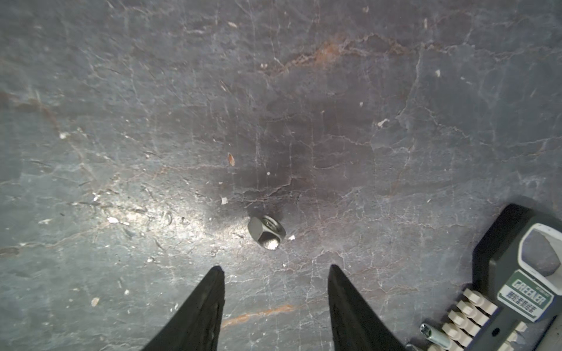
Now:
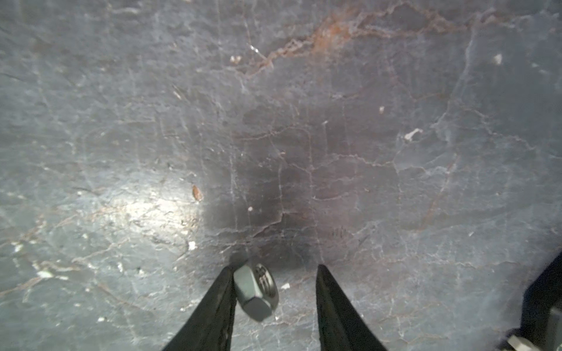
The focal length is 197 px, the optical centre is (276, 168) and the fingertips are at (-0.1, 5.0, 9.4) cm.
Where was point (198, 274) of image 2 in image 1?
[227, 224]
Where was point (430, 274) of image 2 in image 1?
[400, 232]
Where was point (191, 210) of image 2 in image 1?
[225, 172]
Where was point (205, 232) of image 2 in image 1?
[235, 190]
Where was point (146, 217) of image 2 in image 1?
[193, 177]
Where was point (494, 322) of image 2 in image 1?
[452, 277]
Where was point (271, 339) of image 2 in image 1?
[279, 284]
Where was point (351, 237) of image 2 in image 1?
[341, 199]
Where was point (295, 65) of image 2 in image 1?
[303, 71]
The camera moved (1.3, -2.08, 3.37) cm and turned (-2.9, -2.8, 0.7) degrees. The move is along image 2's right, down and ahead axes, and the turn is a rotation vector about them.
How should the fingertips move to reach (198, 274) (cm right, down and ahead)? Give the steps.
Match in image 1: (227, 224)
Lens distortion: small
Without the rotation = (227, 224) rotated by (2.9, 2.8, -0.7) degrees = (238, 213)
Parallax in y = 213 - 274 = -61 px
Pixels from centre = 213 - 168 = 45 px
Depth = (focal length * move down - pixels from centre * move ahead) / parallax = (197 * (-2.08) - 45 * 3.37) / (-61) = (-409.76 - 151.65) / (-61) = -561.41 / (-61) = 9.2 cm
Right of the camera ~ -3.7 cm
Down from the camera ~ 4.6 cm
From the fingertips = (right, down, depth) - fingertips = (-3.7, 4.6, 9.2) - (-0.1, 5.0, 9.4) = (-3.6, -0.4, -0.2) cm
If I closed now, would that point be between the fingertips? maybe
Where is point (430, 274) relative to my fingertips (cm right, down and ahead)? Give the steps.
Match in image 1: (400, 232)
Lens distortion: small
Without the rotation = (400, 232) rotated by (2.9, 2.8, -0.7) degrees = (413, 221)
Parallax in y = 221 - 274 = -53 px
Pixels from centre = 221 - 168 = 53 px
Depth = (focal length * move down - pixels from centre * move ahead) / parallax = (197 * (-2.08) - 53 * 3.37) / (-53) = (-409.76 - 178.61) / (-53) = -588.37 / (-53) = 11.1 cm
Right of the camera ~ 8.7 cm
Down from the camera ~ 5.6 cm
From the fingertips = (right, down, depth) - fingertips = (8.7, 5.6, 11.1) - (-0.1, 5.0, 9.4) = (8.8, 0.6, 1.7) cm
If I closed now, would that point be between the fingertips? no
